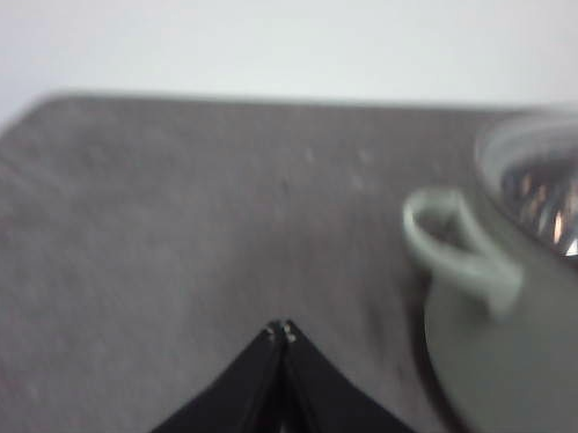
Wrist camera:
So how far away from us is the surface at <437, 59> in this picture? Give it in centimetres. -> 75.8 centimetres
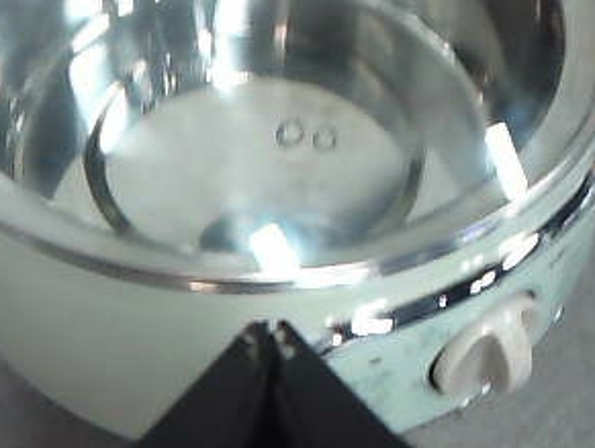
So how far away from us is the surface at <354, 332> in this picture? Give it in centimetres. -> 24.6 centimetres
